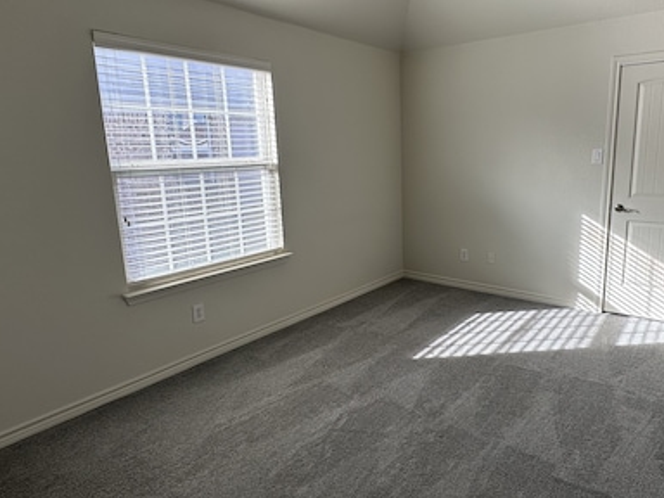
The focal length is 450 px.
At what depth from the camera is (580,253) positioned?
11.6ft

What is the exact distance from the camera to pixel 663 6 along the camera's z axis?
275cm

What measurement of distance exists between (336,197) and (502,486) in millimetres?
2637

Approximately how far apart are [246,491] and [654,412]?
2.07 meters

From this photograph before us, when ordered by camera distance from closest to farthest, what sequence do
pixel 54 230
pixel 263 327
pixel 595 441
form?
pixel 595 441 → pixel 54 230 → pixel 263 327

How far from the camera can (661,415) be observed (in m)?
2.13

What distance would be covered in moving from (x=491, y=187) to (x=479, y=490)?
2.80 meters

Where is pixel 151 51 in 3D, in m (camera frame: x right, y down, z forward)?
(-0.99, -1.13, 2.70)

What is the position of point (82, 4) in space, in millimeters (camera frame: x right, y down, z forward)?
(-1222, -1236, 2434)

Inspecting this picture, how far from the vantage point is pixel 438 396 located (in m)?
2.53

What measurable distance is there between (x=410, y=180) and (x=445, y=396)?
8.46 ft

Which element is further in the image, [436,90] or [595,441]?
[436,90]

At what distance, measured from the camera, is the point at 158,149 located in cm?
282

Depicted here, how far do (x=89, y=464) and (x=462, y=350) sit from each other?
218cm

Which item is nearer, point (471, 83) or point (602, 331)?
point (602, 331)

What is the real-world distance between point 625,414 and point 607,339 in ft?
3.22

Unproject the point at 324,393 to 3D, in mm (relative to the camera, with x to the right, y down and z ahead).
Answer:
(-16, 845, 2686)

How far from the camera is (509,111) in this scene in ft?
12.2

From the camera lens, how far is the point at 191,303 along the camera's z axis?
3085 mm

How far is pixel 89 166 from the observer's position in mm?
2561

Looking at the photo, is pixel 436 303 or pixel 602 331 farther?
pixel 436 303

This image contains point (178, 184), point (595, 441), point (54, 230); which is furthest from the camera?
point (178, 184)

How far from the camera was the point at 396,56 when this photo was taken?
14.2 ft
